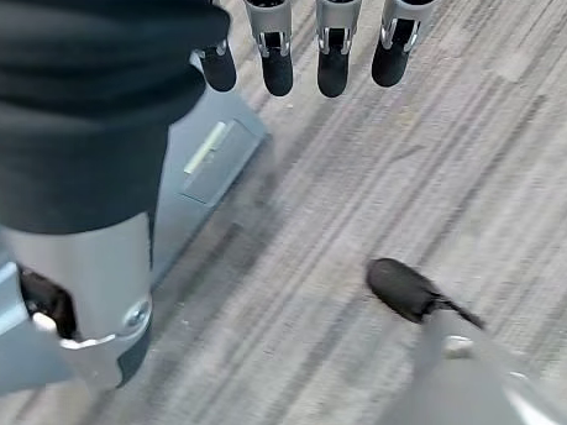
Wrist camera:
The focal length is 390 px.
When you look at this photo, can you tell me which of the two, the spot at pixel (179, 379) or the spot at pixel (92, 372), is positioned farther away from the camera that took it? the spot at pixel (179, 379)
From the camera's point of view, is the spot at pixel (180, 410) or the spot at pixel (558, 383) farther away? the spot at pixel (180, 410)
Compute the depth of the spot at pixel (358, 136) in camera coordinates. Roughly is fine. Don't use digits. six hundred thirty-six millimetres
does the spot at pixel (320, 190) sit further than 1000 millimetres away from the lens
Return a boolean. false
How far is the spot at pixel (348, 362) from me, looking through this camera? Roughly is fine. Don't use digits. five hundred eighty-five millimetres
